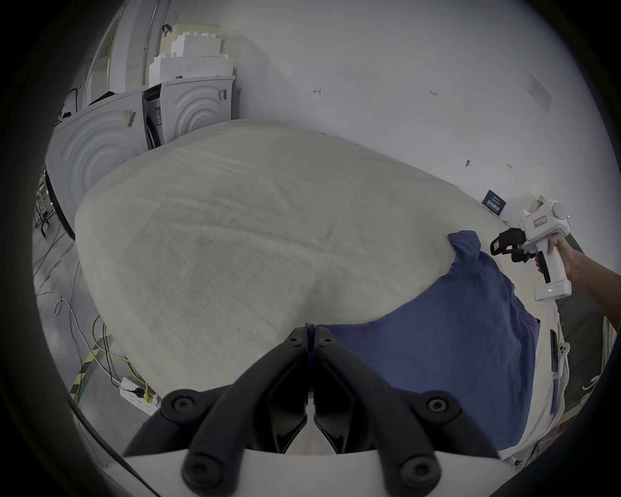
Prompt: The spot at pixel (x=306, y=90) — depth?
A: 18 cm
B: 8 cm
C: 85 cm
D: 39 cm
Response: C

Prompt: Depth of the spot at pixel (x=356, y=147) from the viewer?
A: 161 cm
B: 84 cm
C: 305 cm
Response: B

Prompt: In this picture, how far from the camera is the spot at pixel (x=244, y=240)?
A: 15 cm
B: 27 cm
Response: B

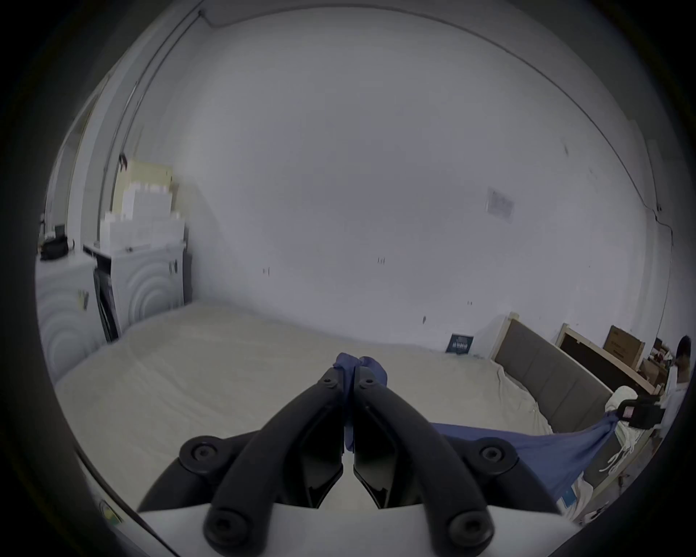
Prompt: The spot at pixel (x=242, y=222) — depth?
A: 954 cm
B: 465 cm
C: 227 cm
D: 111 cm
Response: D

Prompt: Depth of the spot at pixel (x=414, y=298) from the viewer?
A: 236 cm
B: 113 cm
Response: B

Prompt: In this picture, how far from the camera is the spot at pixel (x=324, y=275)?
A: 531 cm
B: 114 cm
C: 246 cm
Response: B

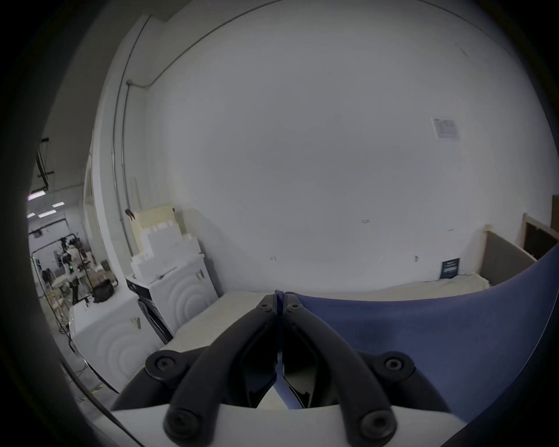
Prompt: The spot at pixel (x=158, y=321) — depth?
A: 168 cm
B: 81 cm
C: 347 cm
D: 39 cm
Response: B

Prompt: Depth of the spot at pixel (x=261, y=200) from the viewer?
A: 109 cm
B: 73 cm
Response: A

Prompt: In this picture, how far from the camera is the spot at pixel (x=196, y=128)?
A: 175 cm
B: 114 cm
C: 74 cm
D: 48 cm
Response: B

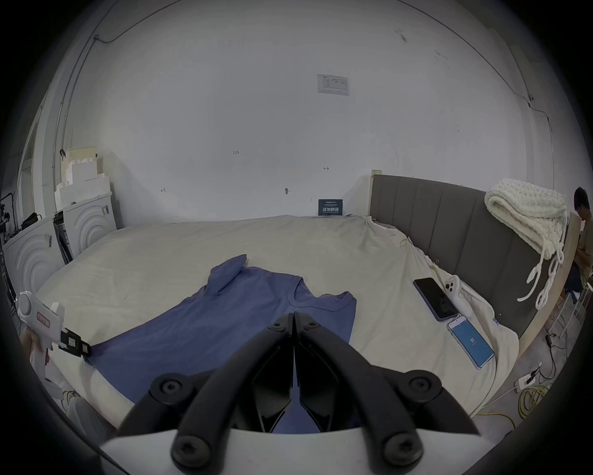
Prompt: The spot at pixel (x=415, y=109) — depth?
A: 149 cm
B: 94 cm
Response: B

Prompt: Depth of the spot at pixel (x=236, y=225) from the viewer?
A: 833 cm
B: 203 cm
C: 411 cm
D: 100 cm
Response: D

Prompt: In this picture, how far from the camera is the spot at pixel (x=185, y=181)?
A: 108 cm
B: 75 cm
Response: A

